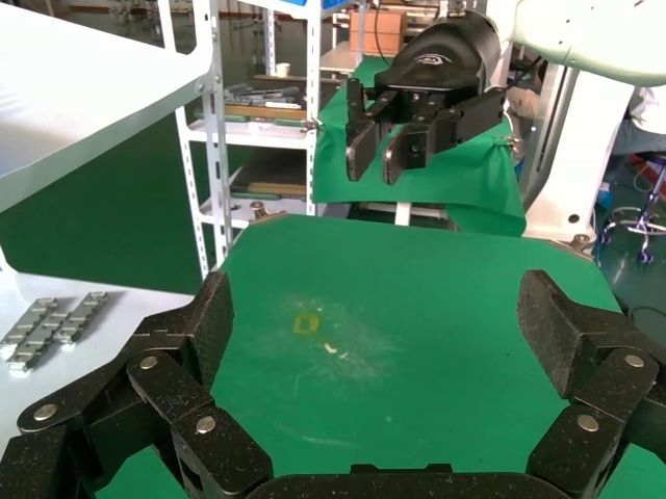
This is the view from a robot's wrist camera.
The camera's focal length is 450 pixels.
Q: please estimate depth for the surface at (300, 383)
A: 0.5 m
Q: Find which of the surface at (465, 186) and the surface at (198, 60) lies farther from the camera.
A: the surface at (465, 186)
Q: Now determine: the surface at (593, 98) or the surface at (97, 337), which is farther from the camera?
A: the surface at (593, 98)
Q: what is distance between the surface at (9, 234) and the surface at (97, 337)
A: 1.9 m
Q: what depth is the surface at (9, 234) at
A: 2.2 m
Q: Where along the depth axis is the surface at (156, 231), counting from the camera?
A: 2.3 m
